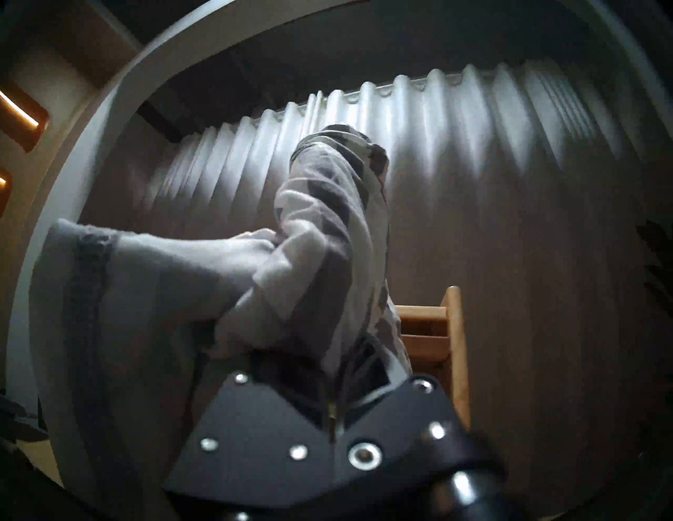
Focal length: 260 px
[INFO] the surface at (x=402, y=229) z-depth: 121 cm.
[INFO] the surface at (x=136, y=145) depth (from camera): 209 cm.
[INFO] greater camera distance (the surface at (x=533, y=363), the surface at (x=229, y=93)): The surface at (x=229, y=93).
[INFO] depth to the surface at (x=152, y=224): 194 cm.
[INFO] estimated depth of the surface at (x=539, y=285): 90 cm.
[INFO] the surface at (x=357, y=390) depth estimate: 8 cm.
